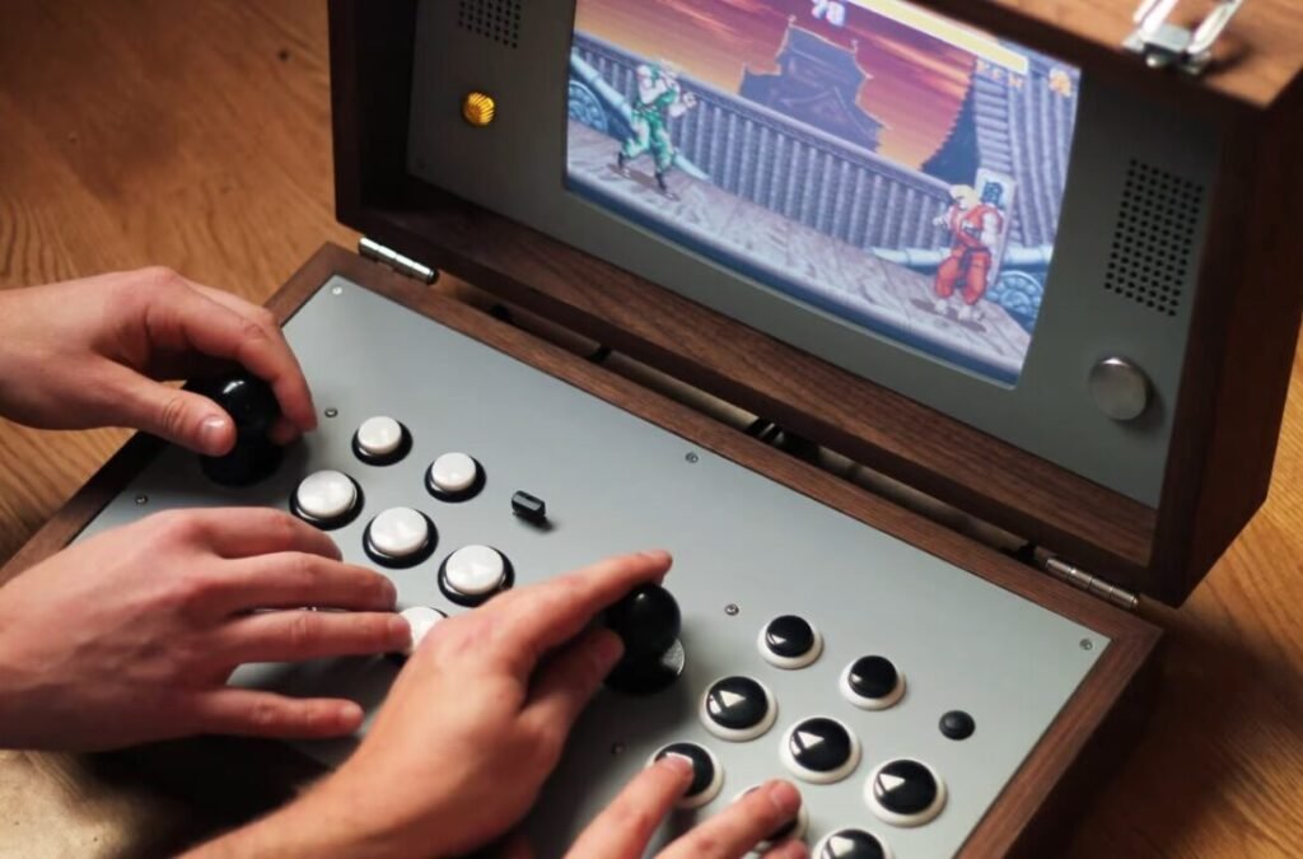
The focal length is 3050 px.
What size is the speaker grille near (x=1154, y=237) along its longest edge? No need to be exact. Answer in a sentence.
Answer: Measured end to end, the speaker grille near (x=1154, y=237) is approximately 6 cm.
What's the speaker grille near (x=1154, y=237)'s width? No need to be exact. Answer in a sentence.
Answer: In reality, the speaker grille near (x=1154, y=237) is 4 cm wide.
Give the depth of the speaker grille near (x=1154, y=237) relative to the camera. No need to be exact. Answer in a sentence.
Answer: The speaker grille near (x=1154, y=237) is at a depth of 145 cm.
